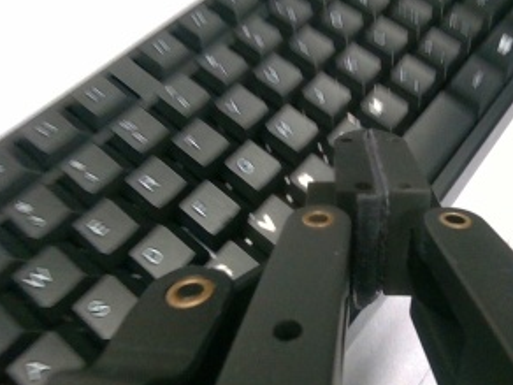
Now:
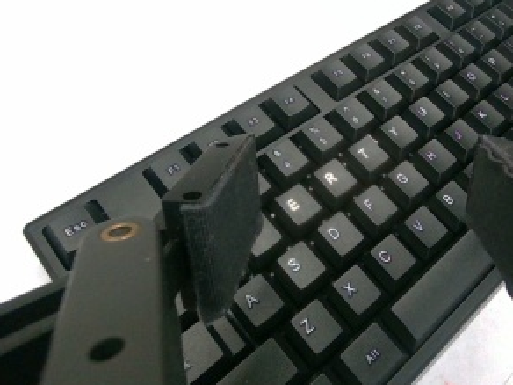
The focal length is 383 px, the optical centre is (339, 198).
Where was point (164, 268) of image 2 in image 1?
on the gripper
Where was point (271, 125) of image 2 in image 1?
[71, 129]
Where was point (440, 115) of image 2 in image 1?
[293, 74]
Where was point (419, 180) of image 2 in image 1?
[267, 163]
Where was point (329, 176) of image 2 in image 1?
[147, 181]
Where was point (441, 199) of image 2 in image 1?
[298, 183]
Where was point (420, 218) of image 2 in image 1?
[270, 213]
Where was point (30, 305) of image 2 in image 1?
on the gripper
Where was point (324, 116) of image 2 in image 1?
[147, 105]
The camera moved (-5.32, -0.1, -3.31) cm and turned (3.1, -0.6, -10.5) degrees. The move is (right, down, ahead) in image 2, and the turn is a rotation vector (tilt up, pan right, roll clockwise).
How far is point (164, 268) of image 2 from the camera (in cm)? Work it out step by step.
Same point in image 1: it moves with the camera, so can't triangulate
Depth ≈ 6.8 cm
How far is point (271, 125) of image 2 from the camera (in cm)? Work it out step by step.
Same point in image 1: (71, 129)
Lens distortion: small
With the camera's turn undone = (71, 129) rotated by (-3.1, 0.6, 10.5) degrees = (95, 104)
Shift in x = 95 - 271 = -176 px
Pixels from centre = 95 - 339 = -244 px
Depth = (focal length · move right - pixels from centre · move ahead) / shift = (383 · (-5.32) - (-244) · (-3.31)) / (-176) = (-2037.56 - 807.64) / (-176) = -2845.2 / (-176) = 16.2 cm
